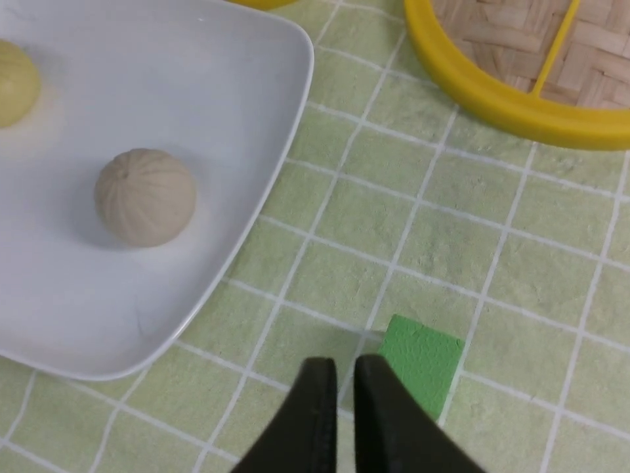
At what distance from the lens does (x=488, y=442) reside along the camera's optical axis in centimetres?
27.4

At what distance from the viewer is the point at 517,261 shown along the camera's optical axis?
0.309 metres

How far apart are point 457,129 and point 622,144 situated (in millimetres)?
88

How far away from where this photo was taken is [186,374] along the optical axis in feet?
0.982

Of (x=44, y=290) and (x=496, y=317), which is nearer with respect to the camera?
(x=496, y=317)

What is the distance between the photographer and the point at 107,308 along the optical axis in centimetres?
31.5

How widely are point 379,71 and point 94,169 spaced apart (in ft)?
0.593

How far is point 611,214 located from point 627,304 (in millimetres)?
49

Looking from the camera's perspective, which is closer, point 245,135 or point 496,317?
point 496,317

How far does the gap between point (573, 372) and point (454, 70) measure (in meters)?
0.177

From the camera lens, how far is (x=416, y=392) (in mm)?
253

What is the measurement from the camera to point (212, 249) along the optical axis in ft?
1.055

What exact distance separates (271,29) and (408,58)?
8.6 cm

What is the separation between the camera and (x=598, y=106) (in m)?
0.324

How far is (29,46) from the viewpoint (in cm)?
39.2

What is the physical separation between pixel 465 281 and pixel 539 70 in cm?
12.7

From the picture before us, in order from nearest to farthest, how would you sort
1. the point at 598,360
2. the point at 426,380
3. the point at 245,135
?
the point at 426,380 → the point at 598,360 → the point at 245,135

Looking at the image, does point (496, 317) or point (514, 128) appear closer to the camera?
point (496, 317)

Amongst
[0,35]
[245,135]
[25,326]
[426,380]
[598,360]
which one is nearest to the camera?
[426,380]

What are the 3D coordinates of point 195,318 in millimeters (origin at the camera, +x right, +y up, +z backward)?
(-62, -43, -311)

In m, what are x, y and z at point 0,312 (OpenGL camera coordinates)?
(-0.168, -0.041, -0.320)

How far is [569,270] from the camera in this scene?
30.4cm

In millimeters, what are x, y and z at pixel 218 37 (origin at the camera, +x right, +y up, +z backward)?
(-60, 124, -373)
